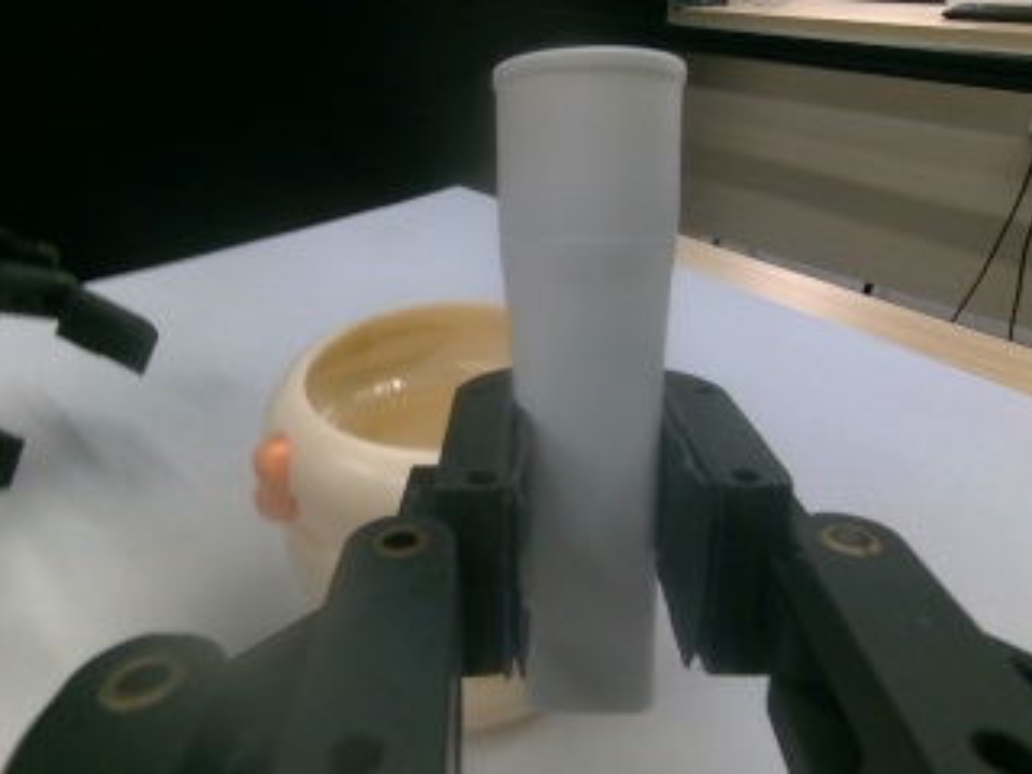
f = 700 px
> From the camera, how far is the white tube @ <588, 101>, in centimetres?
8.1
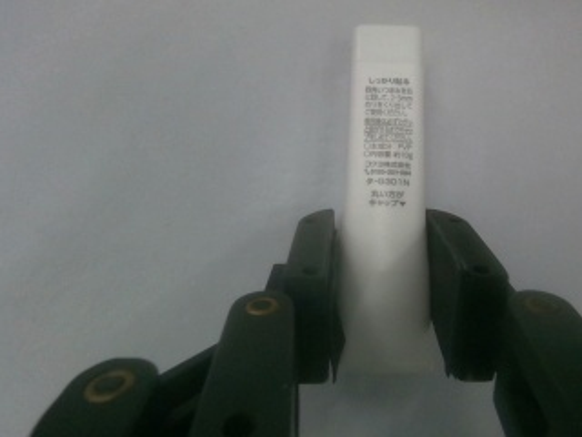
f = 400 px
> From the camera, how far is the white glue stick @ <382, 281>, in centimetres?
9.4
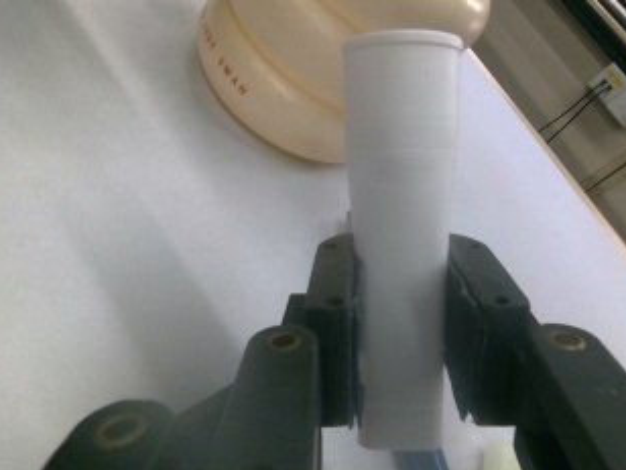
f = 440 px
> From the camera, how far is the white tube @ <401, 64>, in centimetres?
8.1
